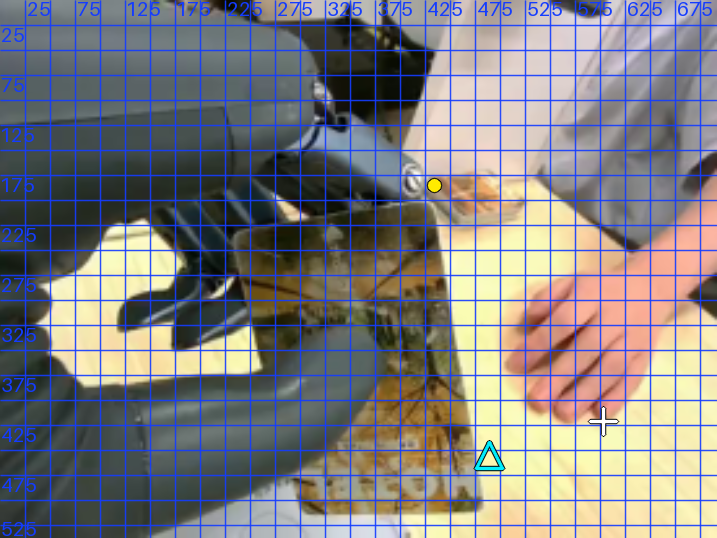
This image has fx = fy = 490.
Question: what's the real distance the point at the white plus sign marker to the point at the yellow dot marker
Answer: About 20.6 cm.

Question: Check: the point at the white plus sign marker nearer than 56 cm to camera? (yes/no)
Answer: Yes.

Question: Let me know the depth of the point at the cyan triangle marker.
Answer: The depth is 23.6 cm.

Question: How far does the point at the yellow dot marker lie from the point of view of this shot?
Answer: Its depth is about 38.4 cm.

